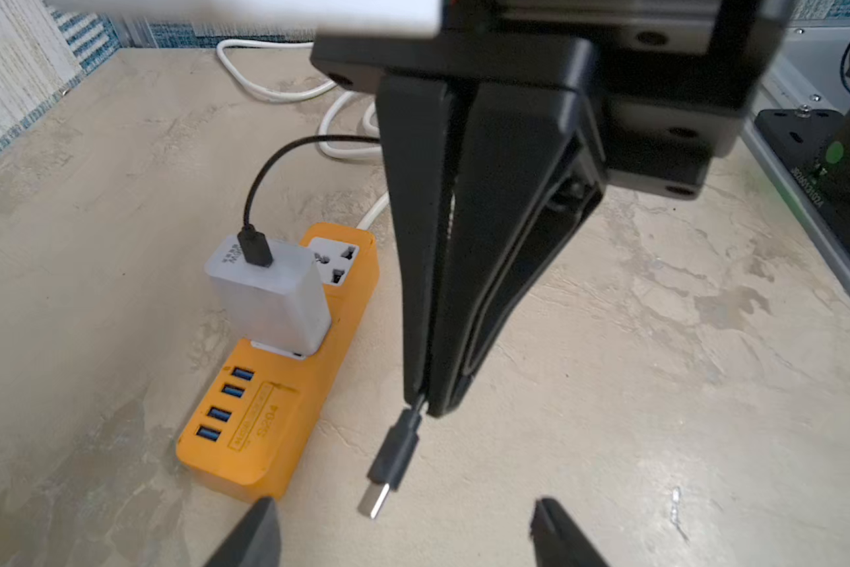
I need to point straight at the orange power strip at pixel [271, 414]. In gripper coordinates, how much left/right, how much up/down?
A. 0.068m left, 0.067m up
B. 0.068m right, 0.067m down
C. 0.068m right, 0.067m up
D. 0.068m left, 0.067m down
D
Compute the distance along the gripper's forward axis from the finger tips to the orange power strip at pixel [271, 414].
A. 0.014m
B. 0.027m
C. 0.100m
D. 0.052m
C
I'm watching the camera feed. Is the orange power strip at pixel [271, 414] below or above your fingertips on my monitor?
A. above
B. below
A
